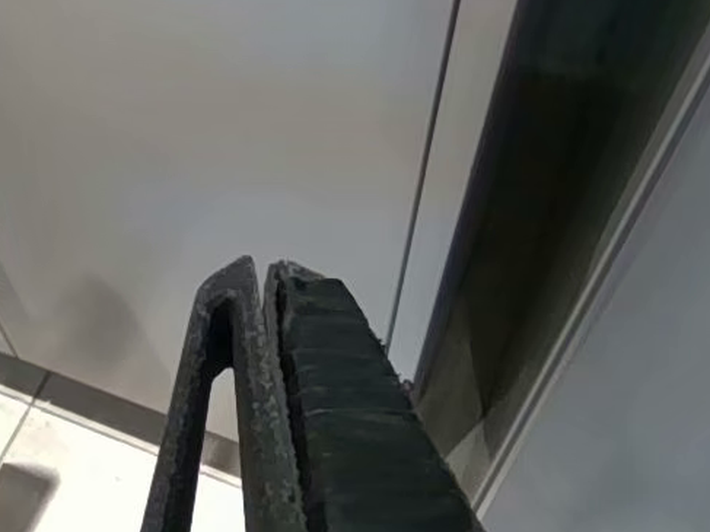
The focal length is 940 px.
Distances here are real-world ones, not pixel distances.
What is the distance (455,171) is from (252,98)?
0.294ft

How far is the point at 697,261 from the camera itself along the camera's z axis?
0.895 ft

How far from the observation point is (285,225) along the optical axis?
46.7cm

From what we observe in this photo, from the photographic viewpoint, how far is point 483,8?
1.088ft

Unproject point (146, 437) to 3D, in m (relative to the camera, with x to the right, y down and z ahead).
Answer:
(-0.196, 0.161, 0.850)

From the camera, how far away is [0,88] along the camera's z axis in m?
0.450

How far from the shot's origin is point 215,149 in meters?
0.435

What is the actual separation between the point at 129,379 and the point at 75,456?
0.167 meters

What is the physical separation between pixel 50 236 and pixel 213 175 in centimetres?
16.5

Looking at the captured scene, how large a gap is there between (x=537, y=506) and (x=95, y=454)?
0.512 metres

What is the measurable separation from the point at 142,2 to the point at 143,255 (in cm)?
20.1

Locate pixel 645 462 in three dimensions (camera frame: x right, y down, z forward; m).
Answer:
(0.108, 0.076, 0.374)

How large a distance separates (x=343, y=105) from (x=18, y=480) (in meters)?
0.587

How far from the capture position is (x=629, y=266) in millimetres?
283

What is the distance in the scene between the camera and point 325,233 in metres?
0.462

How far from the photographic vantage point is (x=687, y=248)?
0.270 metres

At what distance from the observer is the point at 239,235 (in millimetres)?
488

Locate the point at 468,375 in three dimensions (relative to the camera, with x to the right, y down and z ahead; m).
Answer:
(0.059, 0.061, 0.525)
